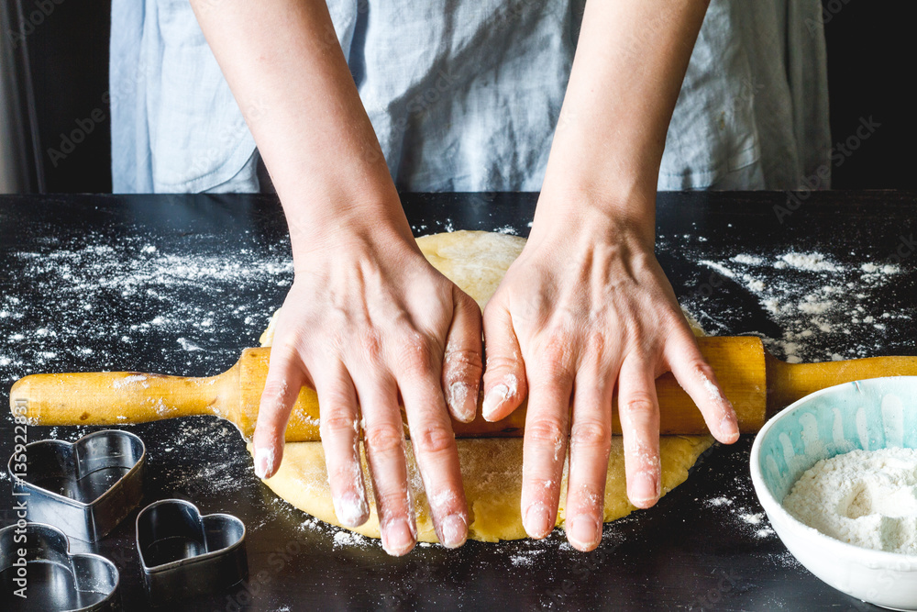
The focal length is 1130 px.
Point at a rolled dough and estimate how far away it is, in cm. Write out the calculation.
Pixel: (476, 455)
Endpoints: (248, 448), (711, 437)
Apparent size = sqrt((711 - 248)^2 + (448 - 437)^2) = 463 px
Actual size ≈ 23.1 cm
Distance = focal length * actual size / apparent size = 1130 * 23.1 / 463 = 56.4 cm
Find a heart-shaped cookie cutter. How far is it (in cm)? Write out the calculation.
Pixel: (81, 481)
Endpoints: (15, 490), (143, 472)
Apparent size = sqrt((143 - 15)^2 + (490 - 472)^2) = 129 px
Actual size ≈ 6.6 cm
Distance = focal length * actual size / apparent size = 1130 * 6.6 / 129 = 57.8 cm
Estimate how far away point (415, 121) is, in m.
0.836
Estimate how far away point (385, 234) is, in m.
0.593
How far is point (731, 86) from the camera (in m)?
0.847
